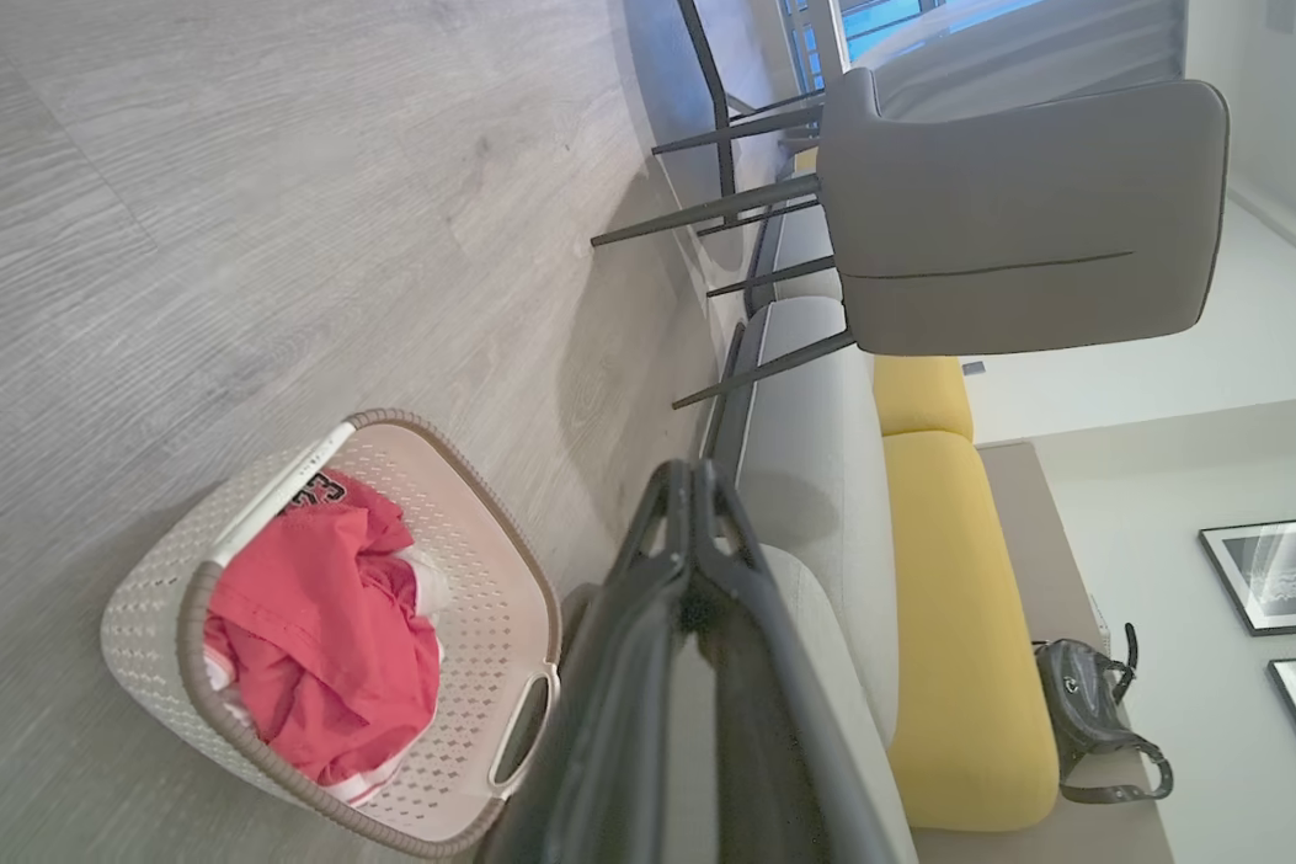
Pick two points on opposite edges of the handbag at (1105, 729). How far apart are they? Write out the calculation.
Real size: about 39.0 cm
Edges: (1089, 645), (1120, 803)
Size in the image = sqrt((1120 - 1089)^2 + (803 - 645)^2) = 161 px
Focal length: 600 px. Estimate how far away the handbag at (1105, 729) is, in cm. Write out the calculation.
Distance = focal length * real size / size in the image = 600 * 39.0 / 161 = 145.3 cm
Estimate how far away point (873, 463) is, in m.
1.47
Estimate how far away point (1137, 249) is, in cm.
81.8
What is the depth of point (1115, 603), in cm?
195.5
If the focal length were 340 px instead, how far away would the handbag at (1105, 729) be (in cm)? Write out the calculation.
Distance = focal length * real size / size in the image = 340 * 39.0 / 161 = 82.4 cm
